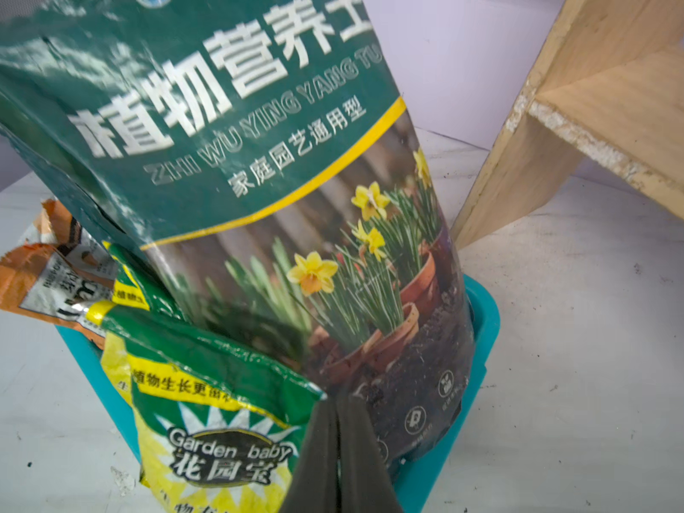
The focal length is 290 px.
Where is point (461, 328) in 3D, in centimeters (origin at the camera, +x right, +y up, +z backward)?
(8.2, -4.6, -20.0)

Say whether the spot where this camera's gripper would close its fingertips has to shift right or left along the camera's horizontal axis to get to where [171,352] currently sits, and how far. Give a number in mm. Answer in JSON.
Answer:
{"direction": "left", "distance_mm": 57}

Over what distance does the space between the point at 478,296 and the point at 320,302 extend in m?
0.17

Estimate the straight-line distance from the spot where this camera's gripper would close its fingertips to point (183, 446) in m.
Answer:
0.06

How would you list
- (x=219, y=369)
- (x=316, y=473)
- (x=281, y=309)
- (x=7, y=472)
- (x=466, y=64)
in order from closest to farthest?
(x=316, y=473) → (x=219, y=369) → (x=281, y=309) → (x=7, y=472) → (x=466, y=64)

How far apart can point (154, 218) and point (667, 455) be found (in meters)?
0.48

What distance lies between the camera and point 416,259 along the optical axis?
0.17 m

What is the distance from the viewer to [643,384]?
32.5 centimetres

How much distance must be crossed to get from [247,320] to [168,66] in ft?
0.41

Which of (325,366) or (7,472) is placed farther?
(7,472)

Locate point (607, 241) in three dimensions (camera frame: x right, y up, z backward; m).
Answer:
(0.388, 0.020, -0.428)

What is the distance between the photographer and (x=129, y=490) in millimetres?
264

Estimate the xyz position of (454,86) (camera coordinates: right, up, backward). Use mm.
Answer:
(187, 265, -480)

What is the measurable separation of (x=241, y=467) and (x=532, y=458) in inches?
11.92

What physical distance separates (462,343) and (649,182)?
0.493ft

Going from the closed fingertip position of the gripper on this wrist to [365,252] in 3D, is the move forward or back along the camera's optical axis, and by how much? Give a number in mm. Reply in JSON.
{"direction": "forward", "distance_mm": 61}

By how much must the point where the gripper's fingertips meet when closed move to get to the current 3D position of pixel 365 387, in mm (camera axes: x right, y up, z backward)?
(14, -18, -63)

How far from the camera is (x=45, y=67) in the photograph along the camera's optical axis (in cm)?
13.1

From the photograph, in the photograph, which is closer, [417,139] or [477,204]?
[417,139]

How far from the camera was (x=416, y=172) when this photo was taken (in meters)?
0.18

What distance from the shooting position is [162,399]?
0.338 ft

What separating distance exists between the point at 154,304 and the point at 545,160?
395 mm

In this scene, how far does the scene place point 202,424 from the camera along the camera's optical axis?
10.5 centimetres

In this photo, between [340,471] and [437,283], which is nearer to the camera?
[340,471]

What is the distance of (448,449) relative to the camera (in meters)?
0.20

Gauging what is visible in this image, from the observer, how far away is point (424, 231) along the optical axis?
177 millimetres

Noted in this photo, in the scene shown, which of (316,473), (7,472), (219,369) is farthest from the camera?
(7,472)
